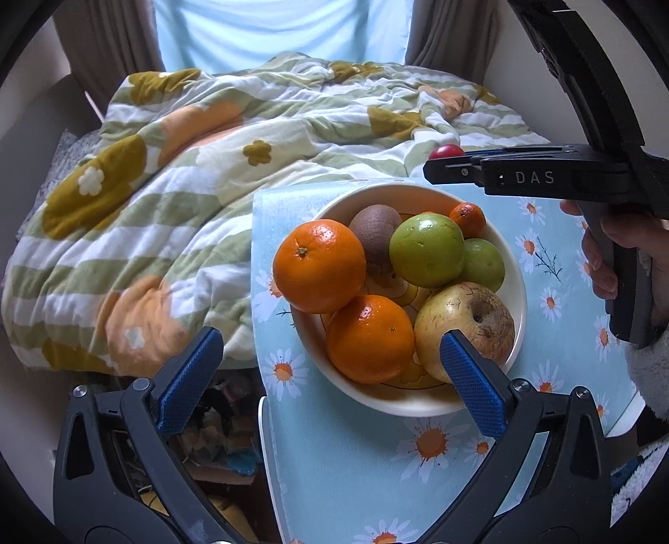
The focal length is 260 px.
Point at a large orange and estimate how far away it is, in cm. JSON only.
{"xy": [319, 269], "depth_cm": 14.0}
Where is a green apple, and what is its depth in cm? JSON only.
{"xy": [428, 244], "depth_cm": 15.8}
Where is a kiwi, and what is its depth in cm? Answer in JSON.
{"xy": [375, 223], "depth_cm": 19.9}
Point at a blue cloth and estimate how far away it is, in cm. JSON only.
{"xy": [358, 473], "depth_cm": 14.0}
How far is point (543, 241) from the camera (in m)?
0.25
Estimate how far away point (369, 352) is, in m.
0.14
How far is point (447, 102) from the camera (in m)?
0.72
